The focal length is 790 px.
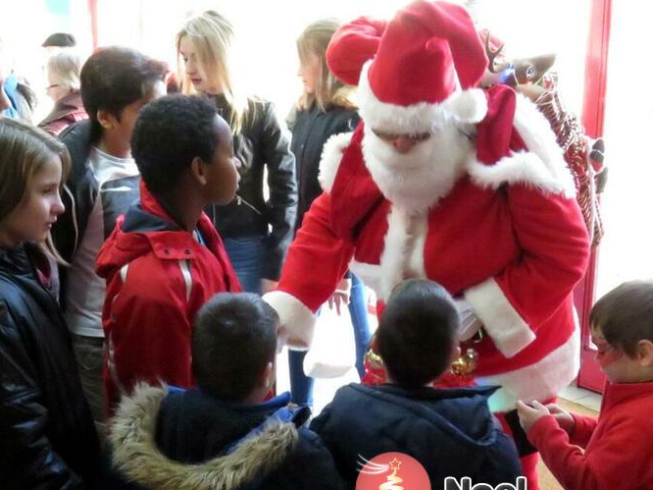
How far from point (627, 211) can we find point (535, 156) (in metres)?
1.86

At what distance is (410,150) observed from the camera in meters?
1.43

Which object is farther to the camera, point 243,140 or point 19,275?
point 243,140

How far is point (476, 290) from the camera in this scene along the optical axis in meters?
1.48

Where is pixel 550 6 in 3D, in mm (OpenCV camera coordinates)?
(885, -941, 3110)

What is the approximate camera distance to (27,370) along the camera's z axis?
1.23 metres

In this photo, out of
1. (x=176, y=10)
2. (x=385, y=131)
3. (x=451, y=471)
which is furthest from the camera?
(x=176, y=10)

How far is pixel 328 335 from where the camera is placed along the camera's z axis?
13.0 ft

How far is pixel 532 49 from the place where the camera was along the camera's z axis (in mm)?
3086

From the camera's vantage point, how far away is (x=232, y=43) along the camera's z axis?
238 centimetres

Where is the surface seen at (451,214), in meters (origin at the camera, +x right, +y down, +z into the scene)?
(0.24, -0.06, 1.48)

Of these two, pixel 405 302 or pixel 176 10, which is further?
pixel 176 10

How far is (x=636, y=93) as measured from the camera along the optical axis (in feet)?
9.73

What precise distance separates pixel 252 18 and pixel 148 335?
4083 millimetres

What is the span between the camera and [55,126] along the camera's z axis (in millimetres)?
2403

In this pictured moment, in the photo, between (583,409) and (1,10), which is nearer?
(583,409)

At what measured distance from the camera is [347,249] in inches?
66.0

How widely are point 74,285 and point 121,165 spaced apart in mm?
305

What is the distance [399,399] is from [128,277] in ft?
1.76

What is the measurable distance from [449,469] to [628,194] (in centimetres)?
223

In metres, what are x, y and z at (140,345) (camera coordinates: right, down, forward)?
(-0.33, 0.18, 1.38)

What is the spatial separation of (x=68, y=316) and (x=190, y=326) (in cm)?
53

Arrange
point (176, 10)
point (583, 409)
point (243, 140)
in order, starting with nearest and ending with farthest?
1. point (243, 140)
2. point (583, 409)
3. point (176, 10)
